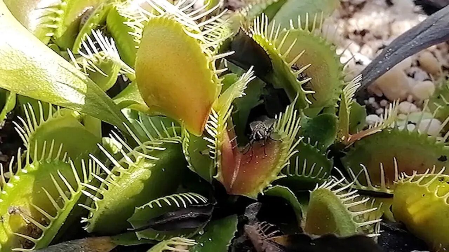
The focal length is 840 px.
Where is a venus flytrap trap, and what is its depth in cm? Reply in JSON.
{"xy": [133, 180], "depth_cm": 13.4}
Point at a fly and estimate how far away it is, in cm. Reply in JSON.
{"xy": [261, 132], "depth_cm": 13.6}
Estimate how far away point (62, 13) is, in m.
0.165
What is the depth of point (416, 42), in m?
0.158
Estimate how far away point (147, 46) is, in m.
0.131
